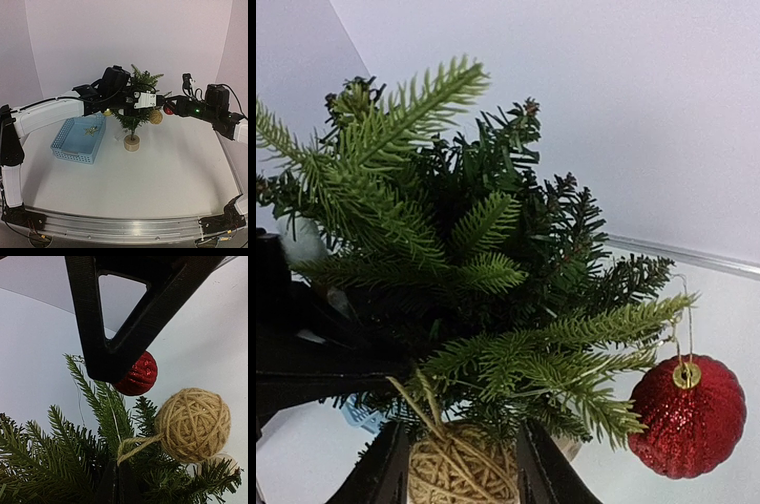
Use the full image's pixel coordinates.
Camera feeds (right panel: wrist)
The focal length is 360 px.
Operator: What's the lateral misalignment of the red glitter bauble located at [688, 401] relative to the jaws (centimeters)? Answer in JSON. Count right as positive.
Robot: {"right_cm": 9.3}
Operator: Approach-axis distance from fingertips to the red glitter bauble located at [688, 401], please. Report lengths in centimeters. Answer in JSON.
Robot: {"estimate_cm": 1.9}
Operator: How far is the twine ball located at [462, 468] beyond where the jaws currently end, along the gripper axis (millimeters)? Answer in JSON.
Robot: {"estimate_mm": 16}
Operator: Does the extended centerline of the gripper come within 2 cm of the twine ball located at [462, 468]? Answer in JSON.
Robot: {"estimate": false}
